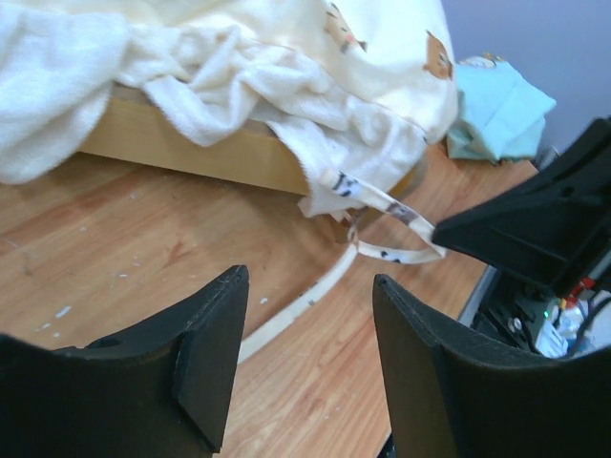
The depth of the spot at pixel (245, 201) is 30.7 centimetres.
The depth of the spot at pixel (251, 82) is 18.9 centimetres.
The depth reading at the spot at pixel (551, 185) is 22.3 centimetres.
